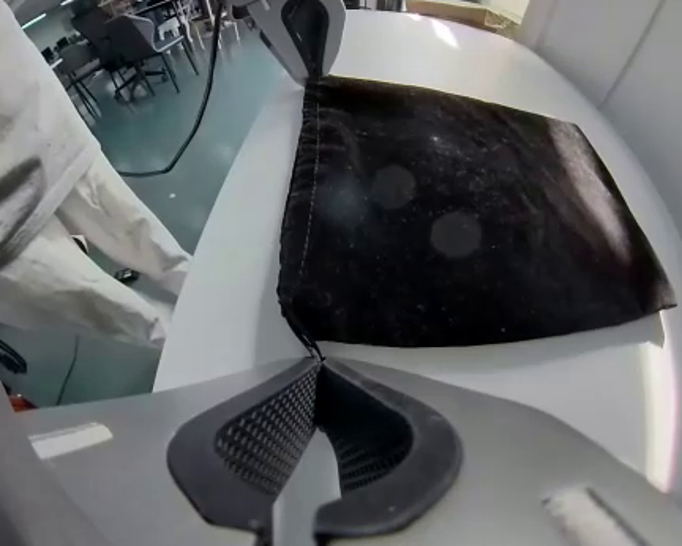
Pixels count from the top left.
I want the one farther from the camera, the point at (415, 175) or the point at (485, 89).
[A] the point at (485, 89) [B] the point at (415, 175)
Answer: A
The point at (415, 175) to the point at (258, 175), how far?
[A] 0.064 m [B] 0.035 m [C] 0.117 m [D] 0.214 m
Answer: C
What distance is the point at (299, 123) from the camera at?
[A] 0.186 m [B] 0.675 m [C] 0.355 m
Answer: A
